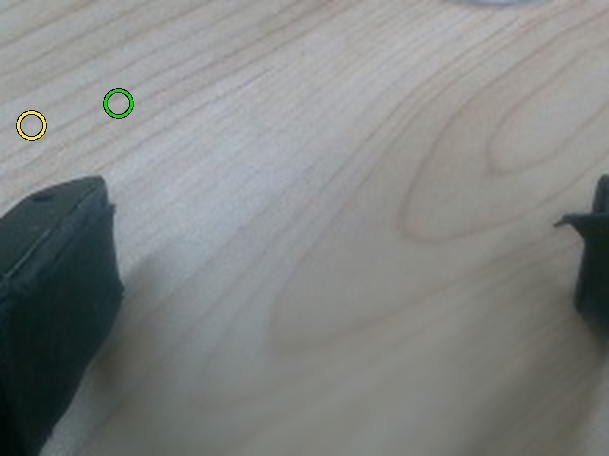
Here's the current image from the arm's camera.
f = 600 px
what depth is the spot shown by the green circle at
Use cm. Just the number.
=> 12.0
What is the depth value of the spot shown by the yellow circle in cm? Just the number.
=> 11.8
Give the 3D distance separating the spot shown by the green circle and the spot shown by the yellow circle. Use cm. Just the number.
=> 1.7
